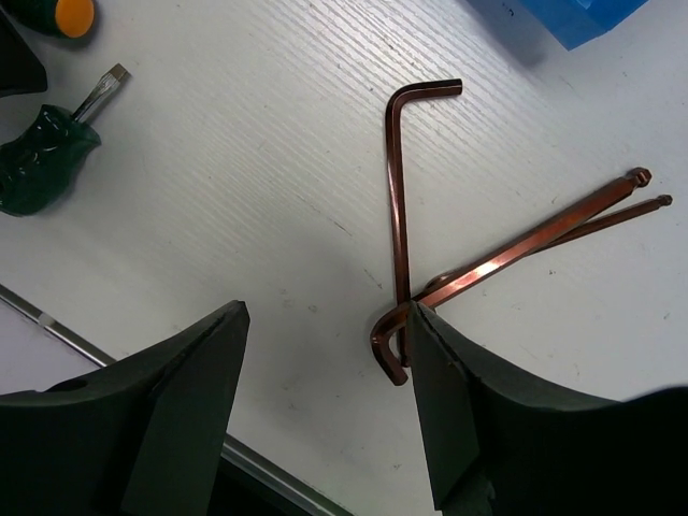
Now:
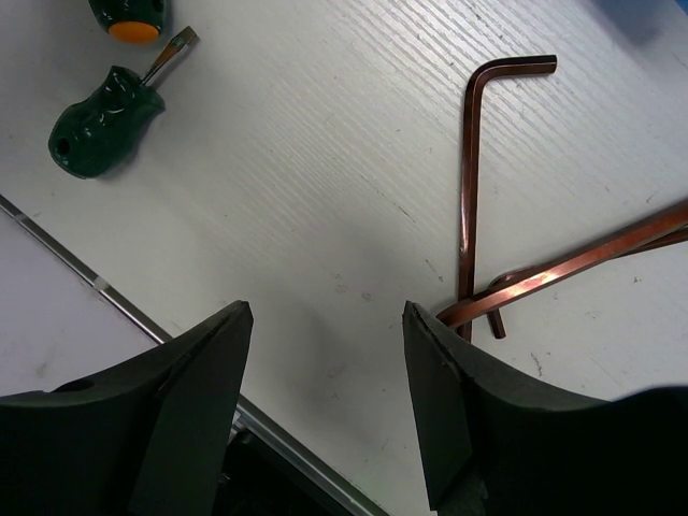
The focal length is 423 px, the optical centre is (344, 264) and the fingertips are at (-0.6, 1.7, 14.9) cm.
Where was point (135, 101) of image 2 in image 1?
[69, 138]
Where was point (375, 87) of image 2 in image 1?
[304, 113]
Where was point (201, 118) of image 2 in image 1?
[138, 150]
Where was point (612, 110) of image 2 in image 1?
[514, 124]
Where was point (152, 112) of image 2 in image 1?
[87, 147]
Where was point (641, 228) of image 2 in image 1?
[550, 226]
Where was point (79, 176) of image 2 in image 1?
[15, 215]
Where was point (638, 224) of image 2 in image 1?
[546, 222]
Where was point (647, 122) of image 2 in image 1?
[544, 133]
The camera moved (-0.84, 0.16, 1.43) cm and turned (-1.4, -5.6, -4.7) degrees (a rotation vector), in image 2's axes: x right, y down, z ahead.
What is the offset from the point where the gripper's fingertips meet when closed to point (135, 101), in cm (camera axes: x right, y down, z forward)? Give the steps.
In image 1: (69, 138)
Lens distortion: small
Without the rotation = (69, 138) rotated by (1.4, 5.6, 4.7) degrees = (133, 114)
Disparity in y = 114 − 101 = 13 px
Pixels from centre = 114 − 264 = -150 px
Depth = (focal length × move down − pixels from centre × move ahead) ÷ disparity = (423 × 0.16 − (-150) × 1.43) ÷ 13 = (67.68 − (-214.5)) ÷ 13 = 282.18 ÷ 13 = 21.7 cm
Right of the camera ≈ -10.9 cm
Down from the camera ≈ -8.5 cm
Offset = (right, down, depth) − fingertips = (-10.9, -8.5, 21.7) − (-0.6, 1.7, 14.9) = (-10.3, -10.2, 6.8) cm
Between the fingers? no
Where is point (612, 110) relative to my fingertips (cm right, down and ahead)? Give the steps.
In image 1: (514, 124)
Lens distortion: small
Without the rotation = (514, 124) rotated by (1.4, 5.6, 4.7) degrees = (578, 122)
Disparity in x = 578 − 612 = -34 px
Pixels from centre = 578 − 344 = 234 px
Depth = (focal length × move right − pixels from centre × move ahead) ÷ disparity = (423 × (-0.84) − 234 × 1.43) ÷ (-34) = (-355.32 − 334.62) ÷ (-34) = -689.94 ÷ (-34) = 20.3 cm
Right of the camera ≈ 13.1 cm
Down from the camera ≈ -7.5 cm
Offset = (right, down, depth) − fingertips = (13.1, -7.5, 20.3) − (-0.6, 1.7, 14.9) = (13.7, -9.2, 5.4) cm
Between the fingers? no
